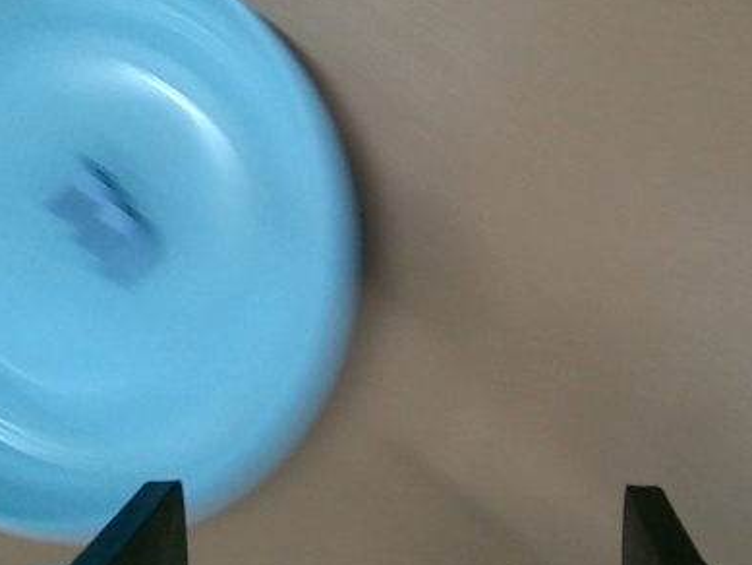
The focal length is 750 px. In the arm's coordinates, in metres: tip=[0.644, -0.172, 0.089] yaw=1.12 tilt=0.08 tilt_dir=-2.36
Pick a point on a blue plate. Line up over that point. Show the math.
Blue plate: at (2, 355)
Where the gripper would land: (441, 410)
Offset right in the picture: about -0.156 m
Offset up in the picture: about 0.020 m
Picture right, in the arm's axes = (cos(yaw), sin(yaw)) = (cos(1.12), sin(1.12)) = (0.436, 0.900)
Picture up, in the arm's axes = (-sin(yaw), cos(yaw)) = (-0.900, 0.436)
Move = offset right * picture right + offset up * picture up = -0.156 * (0.436, 0.900) + 0.020 * (-0.900, 0.436) = (-0.086, -0.132) m
New position = tip + move = (0.644, -0.172) + (-0.086, -0.132) = (0.558, -0.304) m
Length of the move = sqrt((-0.086)^2 + (-0.132)^2) = 0.158 m
Already lined up (within 0.02 m)? 0.158 >= 0.02, so no
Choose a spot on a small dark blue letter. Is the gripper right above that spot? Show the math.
Small dark blue letter: at (107, 223)
Where the gripper would land: (441, 410)
Offset right in the picture: about -0.113 m
Offset up in the picture: about 0.065 m
Picture right, in the arm's axes = (cos(yaw), sin(yaw)) = (cos(1.12), sin(1.12)) = (0.436, 0.900)
Picture up, in the arm's axes = (-sin(yaw), cos(yaw)) = (-0.900, 0.436)
Move = offset right * picture right + offset up * picture up = -0.113 * (0.436, 0.900) + 0.065 * (-0.900, 0.436) = (-0.108, -0.073) m
New position = tip + move = (0.644, -0.172) + (-0.108, -0.073) = (0.536, -0.245) m
Length of the move = sqrt((-0.108)^2 + (-0.073)^2) = 0.130 m
Lined up (within 0.02 m)? 0.130 >= 0.02, so no
